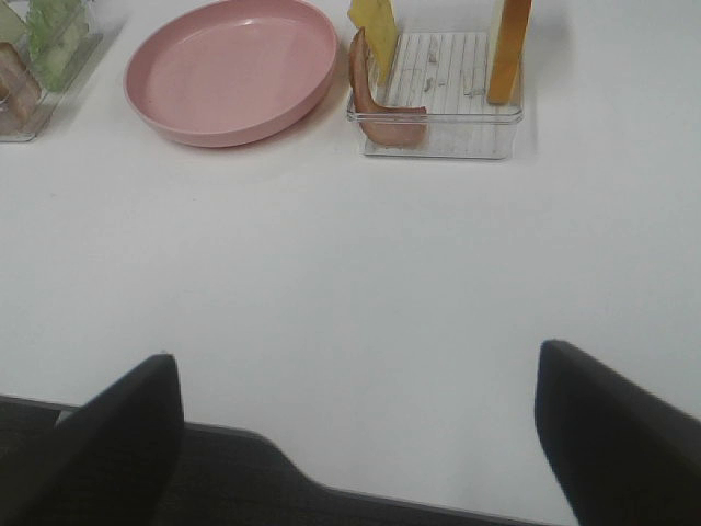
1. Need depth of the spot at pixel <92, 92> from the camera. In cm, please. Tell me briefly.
The camera is 56.3cm from the spot at pixel <92, 92>.
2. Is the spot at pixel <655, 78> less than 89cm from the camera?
yes
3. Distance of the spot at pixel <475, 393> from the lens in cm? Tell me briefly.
Around 33.2cm.
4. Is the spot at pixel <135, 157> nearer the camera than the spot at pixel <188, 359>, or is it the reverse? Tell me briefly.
Should be the spot at pixel <188, 359>.
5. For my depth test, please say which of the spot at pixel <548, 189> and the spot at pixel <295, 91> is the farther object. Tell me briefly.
The spot at pixel <295, 91>, I'd say.
